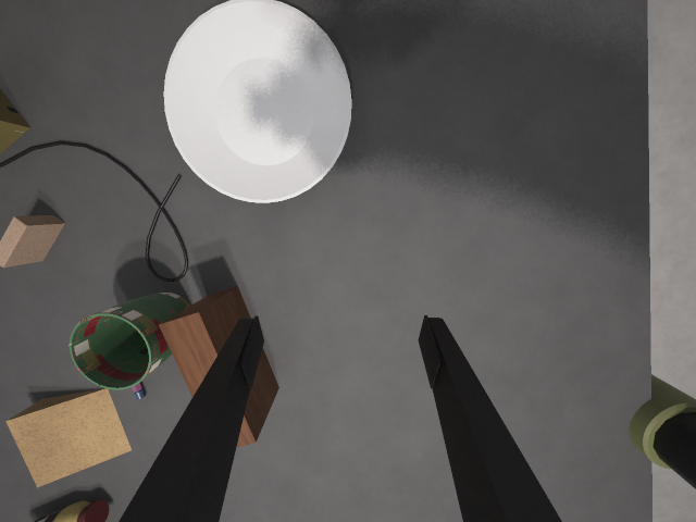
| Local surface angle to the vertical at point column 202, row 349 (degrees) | 90 |
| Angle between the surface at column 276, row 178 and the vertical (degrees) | 60 |
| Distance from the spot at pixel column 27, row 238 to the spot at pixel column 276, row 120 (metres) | 0.29 |
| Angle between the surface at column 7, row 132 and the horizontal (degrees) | 90 |
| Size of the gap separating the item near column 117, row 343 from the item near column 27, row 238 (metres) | 0.12 |
